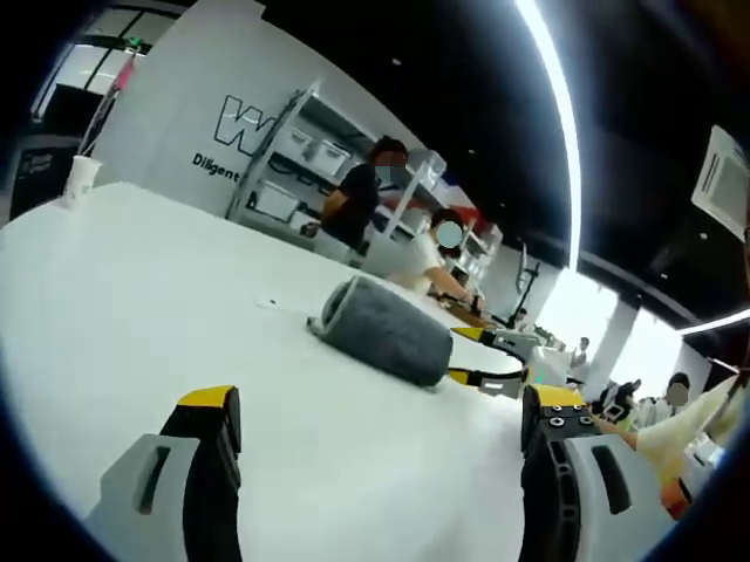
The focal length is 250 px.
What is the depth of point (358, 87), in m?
2.291
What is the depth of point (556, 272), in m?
4.553
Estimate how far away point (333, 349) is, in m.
0.313
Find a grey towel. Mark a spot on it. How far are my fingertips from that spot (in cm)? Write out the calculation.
Where the fingertips would meet: pixel (374, 376), depth ~ 12.4 cm
Grey towel: pixel (368, 322), depth ~ 31.8 cm
Forward = object depth - fingertip depth = 31.8 - 12.4 = 19.4 cm
Right of the fingertips ~ -1.2 cm
Down from the fingertips ~ 0.3 cm
Straight-line distance = sqrt(forward**2 + right**2 + down**2) = sqrt(19.4**2 + (-1.2)**2 + 0.3**2) = 19.4 cm
